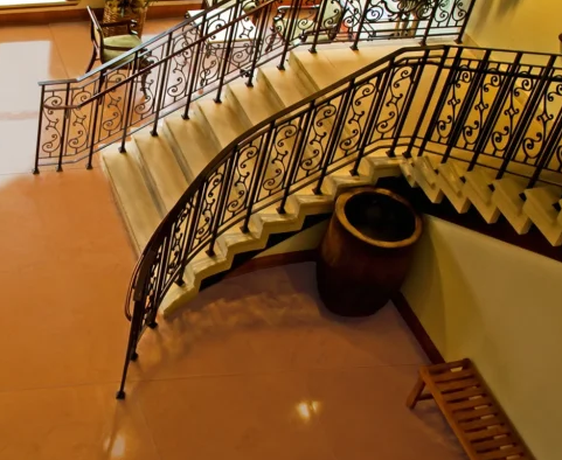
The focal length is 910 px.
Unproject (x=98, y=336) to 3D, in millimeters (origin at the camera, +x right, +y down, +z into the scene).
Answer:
(-1260, 739, 6263)

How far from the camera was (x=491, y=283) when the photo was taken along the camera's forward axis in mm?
6130

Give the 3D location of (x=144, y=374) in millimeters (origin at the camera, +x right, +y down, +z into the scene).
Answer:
(-921, 971, 6119)

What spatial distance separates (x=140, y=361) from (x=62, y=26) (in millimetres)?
4853

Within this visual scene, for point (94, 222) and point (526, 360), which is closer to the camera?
point (526, 360)

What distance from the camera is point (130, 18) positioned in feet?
31.0

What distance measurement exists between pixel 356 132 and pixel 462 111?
88 cm

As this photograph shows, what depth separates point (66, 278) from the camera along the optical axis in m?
6.60

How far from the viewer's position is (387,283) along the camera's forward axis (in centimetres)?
649

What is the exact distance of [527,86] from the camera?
7.66 m

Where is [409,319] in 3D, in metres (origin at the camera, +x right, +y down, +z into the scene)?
(0.97, 0.67, 6.95)

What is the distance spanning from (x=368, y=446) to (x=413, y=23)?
403cm

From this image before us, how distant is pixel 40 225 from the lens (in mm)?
6965

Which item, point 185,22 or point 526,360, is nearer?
point 526,360

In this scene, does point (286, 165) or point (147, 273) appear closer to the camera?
point (147, 273)

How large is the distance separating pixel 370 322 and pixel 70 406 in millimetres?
2325

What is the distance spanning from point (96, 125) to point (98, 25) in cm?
133

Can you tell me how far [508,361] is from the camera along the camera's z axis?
6.09 m

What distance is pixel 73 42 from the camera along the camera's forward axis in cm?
944

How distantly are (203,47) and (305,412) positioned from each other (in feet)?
12.7

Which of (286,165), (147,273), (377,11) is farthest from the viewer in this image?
(377,11)

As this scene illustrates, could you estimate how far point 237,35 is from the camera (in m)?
9.42

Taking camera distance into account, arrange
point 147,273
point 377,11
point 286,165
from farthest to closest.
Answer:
point 377,11 > point 286,165 > point 147,273
